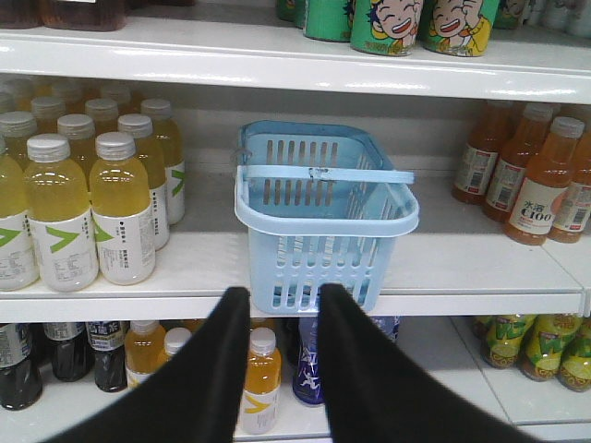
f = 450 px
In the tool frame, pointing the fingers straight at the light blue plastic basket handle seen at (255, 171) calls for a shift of 2 centimetres to the left and 7 centimetres down.
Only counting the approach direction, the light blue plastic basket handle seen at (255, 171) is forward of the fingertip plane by 34 centimetres.
